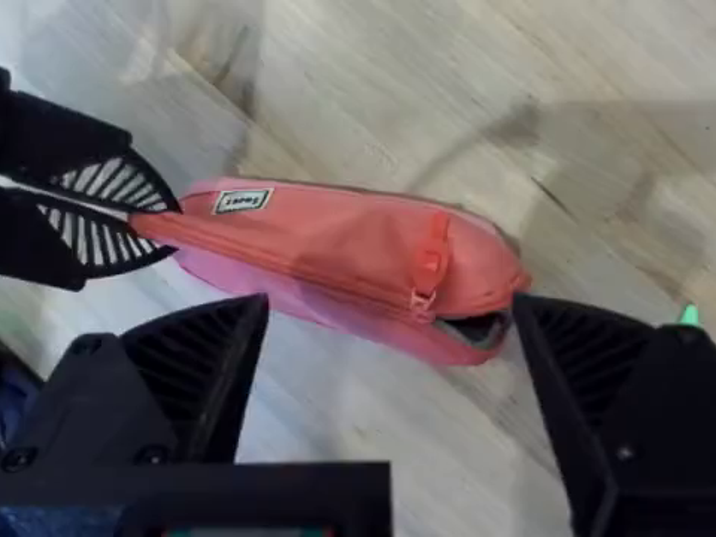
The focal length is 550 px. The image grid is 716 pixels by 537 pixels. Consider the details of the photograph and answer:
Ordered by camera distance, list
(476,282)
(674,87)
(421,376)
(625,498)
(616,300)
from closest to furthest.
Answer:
(625,498) → (476,282) → (674,87) → (616,300) → (421,376)

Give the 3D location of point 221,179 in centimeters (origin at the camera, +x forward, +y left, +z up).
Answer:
(36.3, 8.9, 5.9)

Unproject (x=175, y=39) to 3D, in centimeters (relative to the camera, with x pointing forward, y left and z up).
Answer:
(37.0, 12.2, 15.4)

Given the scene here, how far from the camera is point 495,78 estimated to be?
0.32m

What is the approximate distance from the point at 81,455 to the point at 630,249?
0.30 meters

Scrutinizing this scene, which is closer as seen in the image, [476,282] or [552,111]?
[476,282]

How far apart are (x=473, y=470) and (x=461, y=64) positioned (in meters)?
0.27

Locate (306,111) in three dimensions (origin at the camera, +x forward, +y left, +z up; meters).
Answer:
(0.355, 0.033, 0.102)

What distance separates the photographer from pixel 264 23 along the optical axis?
351mm

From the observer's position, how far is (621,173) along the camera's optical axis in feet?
1.02

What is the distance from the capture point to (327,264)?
27.6 cm

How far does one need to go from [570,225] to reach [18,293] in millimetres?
426

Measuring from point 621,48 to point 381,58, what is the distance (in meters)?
0.14

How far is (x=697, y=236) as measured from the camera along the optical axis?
30.5 cm

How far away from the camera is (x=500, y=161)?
1.073 ft

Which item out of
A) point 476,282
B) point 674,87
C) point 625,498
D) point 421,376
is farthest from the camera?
point 421,376

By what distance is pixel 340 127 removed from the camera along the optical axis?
0.35m

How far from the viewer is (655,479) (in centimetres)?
10.0

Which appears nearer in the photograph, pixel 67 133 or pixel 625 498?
pixel 625 498

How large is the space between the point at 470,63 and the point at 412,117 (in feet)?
0.15

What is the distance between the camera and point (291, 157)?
0.36 meters

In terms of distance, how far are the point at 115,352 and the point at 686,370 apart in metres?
0.14

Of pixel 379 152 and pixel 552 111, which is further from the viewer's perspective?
pixel 379 152
